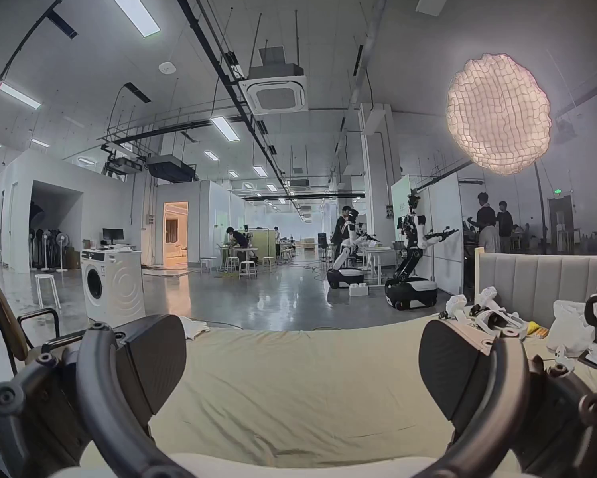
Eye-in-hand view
Query: how far away is the surface at <382, 192> from the camera in this shot
[A] 2.79 m
[B] 6.04 m
Result: [B] 6.04 m
Query: Find the depth of the surface at <353, 302>.
[A] 3.29 m
[B] 1.59 m
Result: [A] 3.29 m
Query: the depth at the surface at <260, 363>?
[A] 3.97 m
[B] 8.58 m
[C] 1.83 m
[D] 0.85 m
Result: [D] 0.85 m
Query: Check whether the distance from the camera to the surface at <249, 172> exceeds 12 m.
[A] Yes
[B] No
Result: [B] No
Query: What's the camera's distance to the surface at <321, 201>?
[A] 7.73 m
[B] 4.87 m
[C] 3.07 m
[D] 1.94 m
Result: [A] 7.73 m
Query: So how far away from us is the surface at <190, 216> in this picture?
[A] 9.84 m
[B] 3.44 m
[C] 4.88 m
[D] 6.93 m
Result: [D] 6.93 m
